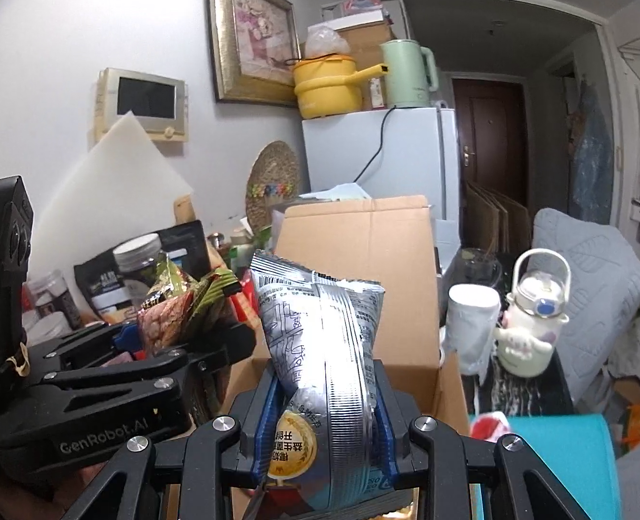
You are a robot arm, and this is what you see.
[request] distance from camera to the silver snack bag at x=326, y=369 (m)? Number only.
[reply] 0.086
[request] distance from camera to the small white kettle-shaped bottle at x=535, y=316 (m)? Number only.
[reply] 0.320
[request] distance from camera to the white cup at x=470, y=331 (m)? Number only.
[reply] 0.363
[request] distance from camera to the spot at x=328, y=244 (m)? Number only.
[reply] 0.415
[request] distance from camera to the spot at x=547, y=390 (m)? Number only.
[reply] 0.317
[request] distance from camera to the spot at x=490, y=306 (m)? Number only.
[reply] 0.348
